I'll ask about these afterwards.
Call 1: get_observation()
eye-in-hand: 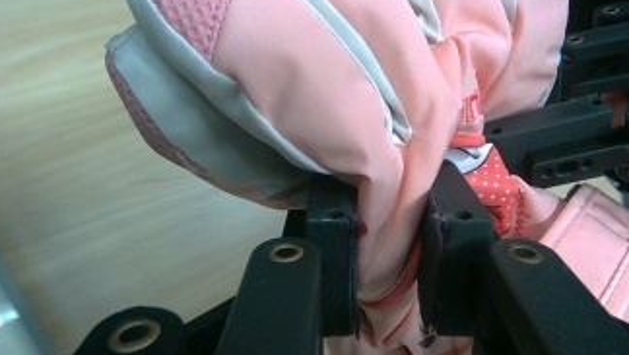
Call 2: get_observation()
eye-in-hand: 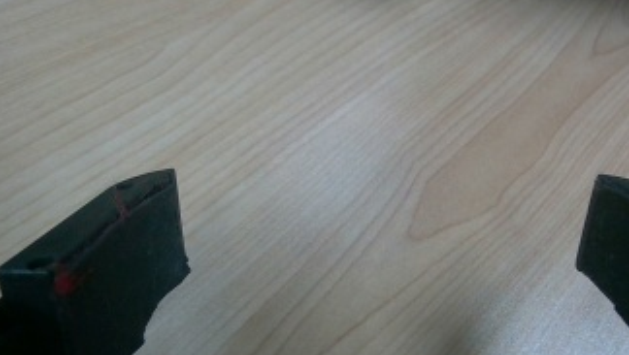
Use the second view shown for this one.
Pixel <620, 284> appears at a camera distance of 0.078m.
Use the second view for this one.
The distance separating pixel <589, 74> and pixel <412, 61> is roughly 0.077m.
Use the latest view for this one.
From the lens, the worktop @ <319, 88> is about 0.170m away.
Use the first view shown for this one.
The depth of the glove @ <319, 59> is 0.075m.
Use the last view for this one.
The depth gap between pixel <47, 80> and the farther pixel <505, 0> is 0.027m.
